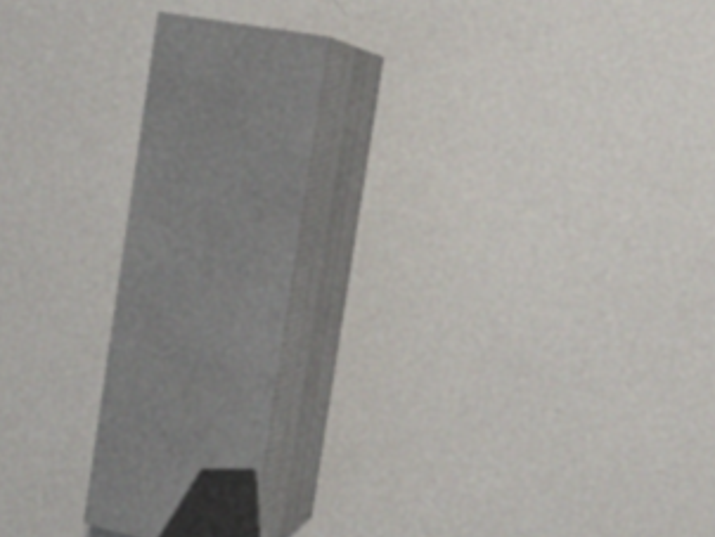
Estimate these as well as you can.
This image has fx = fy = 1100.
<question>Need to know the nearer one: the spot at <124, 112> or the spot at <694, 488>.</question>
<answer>Looks like the spot at <694, 488>.</answer>
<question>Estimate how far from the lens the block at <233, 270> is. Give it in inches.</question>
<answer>That's 9.6 in.</answer>
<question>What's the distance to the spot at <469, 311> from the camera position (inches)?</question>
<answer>Depth: 10.4 in.</answer>
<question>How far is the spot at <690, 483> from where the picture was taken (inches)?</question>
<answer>9.8 in.</answer>
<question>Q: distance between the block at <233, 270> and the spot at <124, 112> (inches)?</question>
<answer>Estimated: 2.8 in.</answer>
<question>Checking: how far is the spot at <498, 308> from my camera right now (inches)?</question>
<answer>Depth: 10.3 in.</answer>
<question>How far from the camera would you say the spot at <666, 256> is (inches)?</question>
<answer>Somewhere near 9.8 in.</answer>
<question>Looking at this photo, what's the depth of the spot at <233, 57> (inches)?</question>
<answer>Looks like 9.5 in.</answer>
